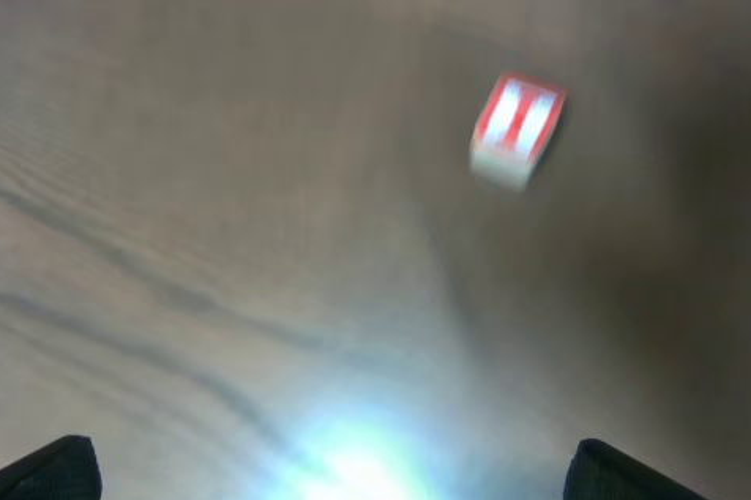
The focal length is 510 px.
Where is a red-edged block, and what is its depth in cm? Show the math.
Location: (518, 120)
Edge pixels: (489, 178), (537, 82)
Apparent size = √((537 - 489)² + (178 - 82)²) = 107 px
Real size ≈ 4.9 cm
Distance = focal length × real size / apparent size = 510 × 4.9 / 107 = 23.4 cm
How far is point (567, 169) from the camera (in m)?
0.247
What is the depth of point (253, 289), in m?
0.288
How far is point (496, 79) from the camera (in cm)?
26.2
